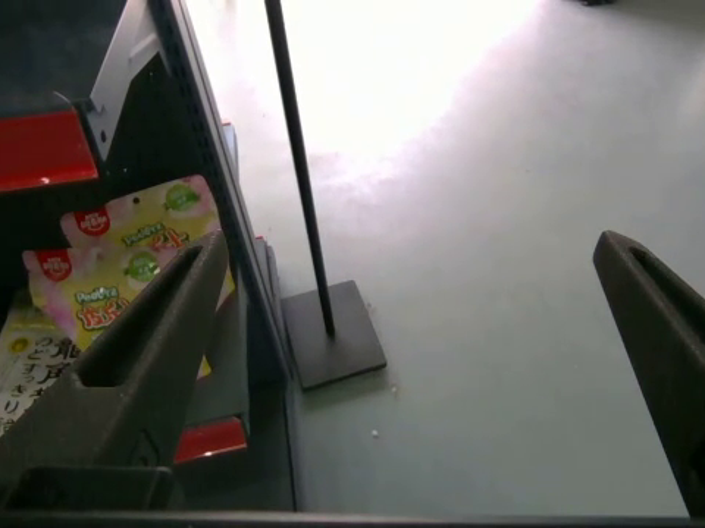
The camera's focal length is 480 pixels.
[request] Let me know the depth of pixel (570, 34).
[reply] ~8.1 feet
[request] Judge whether pixel (576, 365) lies more than 2 feet away from the camera. Answer yes or no.
[reply] Yes
[request] camera to pixel (225, 352) distance pls
[reply] ~2.2 feet
[request] Given 11 feet, is pixel (488, 55) nearer the camera than that? Answer yes or no.
[reply] Yes
